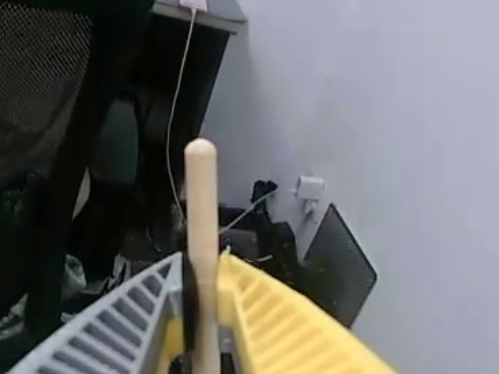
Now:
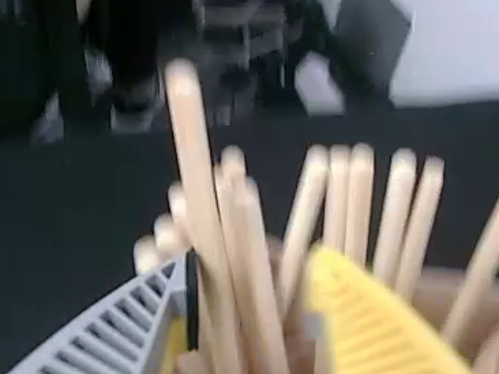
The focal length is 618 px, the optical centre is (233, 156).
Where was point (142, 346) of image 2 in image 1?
on the gripper
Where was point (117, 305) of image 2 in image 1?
on the gripper
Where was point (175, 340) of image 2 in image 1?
on the gripper
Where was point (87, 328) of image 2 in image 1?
on the gripper
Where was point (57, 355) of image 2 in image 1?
on the gripper
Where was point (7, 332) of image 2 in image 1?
out of view
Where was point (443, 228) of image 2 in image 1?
out of view
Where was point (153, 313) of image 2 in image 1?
on the gripper
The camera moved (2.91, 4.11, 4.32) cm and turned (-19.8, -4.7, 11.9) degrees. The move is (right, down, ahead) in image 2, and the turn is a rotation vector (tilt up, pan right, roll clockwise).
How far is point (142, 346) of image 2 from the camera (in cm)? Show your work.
In image 1: it moves with the camera, so can't triangulate
Depth by eye ≈ 10.0 cm
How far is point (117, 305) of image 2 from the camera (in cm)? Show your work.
In image 1: it moves with the camera, so can't triangulate
Depth by eye ≈ 10.8 cm
